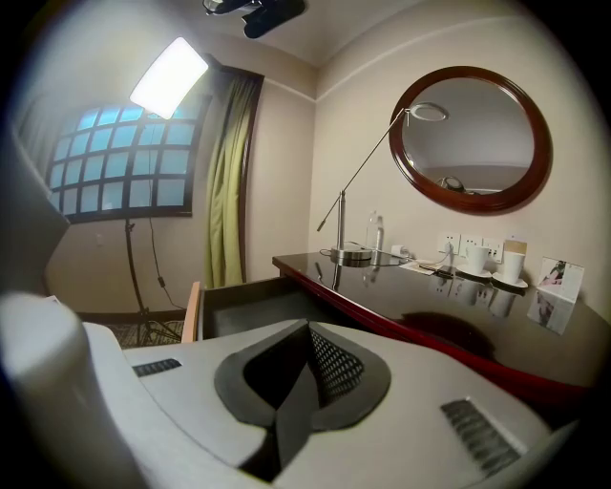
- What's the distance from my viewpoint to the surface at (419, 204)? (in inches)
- 22.5 inches
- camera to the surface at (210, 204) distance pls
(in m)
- 0.970 metres
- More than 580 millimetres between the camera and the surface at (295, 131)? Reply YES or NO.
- YES
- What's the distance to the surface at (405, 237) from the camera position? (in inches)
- 25.4 inches
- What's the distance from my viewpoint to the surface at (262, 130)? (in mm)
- 951 millimetres
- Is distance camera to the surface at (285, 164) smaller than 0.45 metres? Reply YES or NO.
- NO
